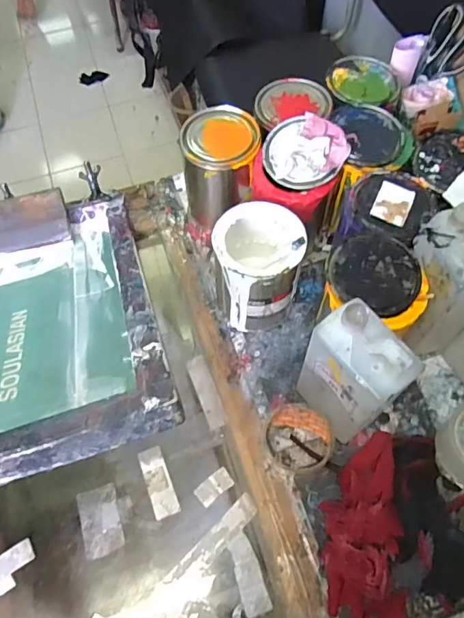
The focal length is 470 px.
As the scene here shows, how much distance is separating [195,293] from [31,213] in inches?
10.24

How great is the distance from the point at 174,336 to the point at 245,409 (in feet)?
0.470

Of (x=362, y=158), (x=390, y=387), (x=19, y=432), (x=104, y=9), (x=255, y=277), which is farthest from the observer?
(x=104, y=9)

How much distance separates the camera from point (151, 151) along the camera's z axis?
5.788 ft

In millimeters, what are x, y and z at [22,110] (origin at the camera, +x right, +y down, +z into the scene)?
(-873, -828, 1975)

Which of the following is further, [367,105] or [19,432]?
[367,105]

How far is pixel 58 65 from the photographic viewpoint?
2055mm

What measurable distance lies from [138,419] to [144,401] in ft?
0.047

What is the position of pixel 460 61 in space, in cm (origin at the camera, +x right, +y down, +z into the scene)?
(33.1, -35.9, 68.6)

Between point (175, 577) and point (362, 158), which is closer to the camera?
point (175, 577)

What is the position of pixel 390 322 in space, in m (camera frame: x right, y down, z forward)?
(0.175, 0.015, 0.523)

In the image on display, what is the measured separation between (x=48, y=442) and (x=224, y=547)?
0.282 m

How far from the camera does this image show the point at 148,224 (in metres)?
0.748

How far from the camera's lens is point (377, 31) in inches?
42.86

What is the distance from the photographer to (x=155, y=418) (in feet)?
1.238

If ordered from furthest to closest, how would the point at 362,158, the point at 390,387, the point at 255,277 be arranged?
the point at 362,158 → the point at 255,277 → the point at 390,387

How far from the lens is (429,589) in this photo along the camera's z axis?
0.531 m

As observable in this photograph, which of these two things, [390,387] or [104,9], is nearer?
[390,387]

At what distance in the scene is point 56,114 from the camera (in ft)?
6.351

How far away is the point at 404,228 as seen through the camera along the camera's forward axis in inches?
21.75

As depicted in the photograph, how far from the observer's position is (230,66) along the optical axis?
1.030 m

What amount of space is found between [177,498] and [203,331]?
0.726ft

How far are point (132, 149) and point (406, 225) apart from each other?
4.751 feet
